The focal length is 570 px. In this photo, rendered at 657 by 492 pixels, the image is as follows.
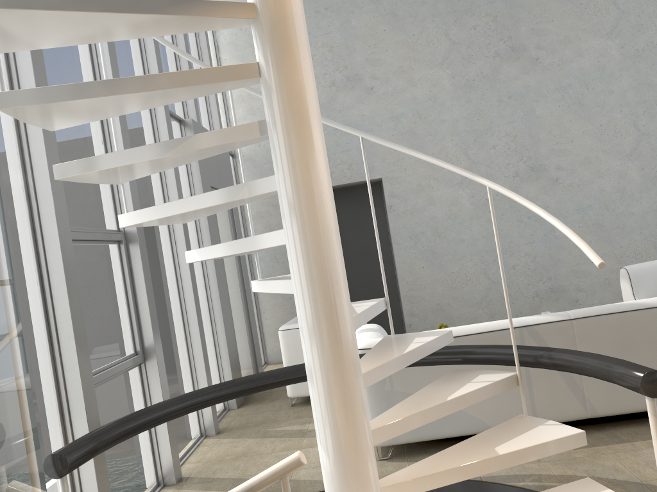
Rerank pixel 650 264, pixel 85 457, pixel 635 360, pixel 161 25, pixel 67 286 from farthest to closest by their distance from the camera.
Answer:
pixel 650 264, pixel 635 360, pixel 67 286, pixel 85 457, pixel 161 25

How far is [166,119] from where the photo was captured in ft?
14.8

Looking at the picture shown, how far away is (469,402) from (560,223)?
0.84m

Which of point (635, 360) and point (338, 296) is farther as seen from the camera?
point (635, 360)

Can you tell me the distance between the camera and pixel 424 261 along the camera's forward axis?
23.2 feet

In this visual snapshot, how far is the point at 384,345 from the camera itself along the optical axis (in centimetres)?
273

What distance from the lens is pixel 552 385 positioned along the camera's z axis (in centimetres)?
332

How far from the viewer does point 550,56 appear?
274 inches

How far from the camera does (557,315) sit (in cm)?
335

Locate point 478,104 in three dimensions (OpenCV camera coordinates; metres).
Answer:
(1.86, -1.74, 7.02)

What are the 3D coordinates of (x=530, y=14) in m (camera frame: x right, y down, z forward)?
(2.48, -2.84, 6.97)

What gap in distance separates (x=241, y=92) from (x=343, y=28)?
1514 millimetres

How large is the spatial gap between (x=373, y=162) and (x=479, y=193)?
1370 millimetres

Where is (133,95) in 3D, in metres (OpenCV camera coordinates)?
(-0.69, -0.53, 2.01)

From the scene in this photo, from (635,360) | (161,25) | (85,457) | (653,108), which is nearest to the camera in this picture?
(161,25)

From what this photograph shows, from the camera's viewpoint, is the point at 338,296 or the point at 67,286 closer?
the point at 338,296

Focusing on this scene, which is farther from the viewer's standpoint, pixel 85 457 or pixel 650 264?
pixel 650 264

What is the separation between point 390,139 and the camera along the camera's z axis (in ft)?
23.3

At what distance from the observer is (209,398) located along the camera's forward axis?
2864 mm

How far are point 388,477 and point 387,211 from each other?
5125 millimetres

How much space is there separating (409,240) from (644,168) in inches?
116

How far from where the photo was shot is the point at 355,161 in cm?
713

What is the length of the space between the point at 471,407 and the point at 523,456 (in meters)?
1.11
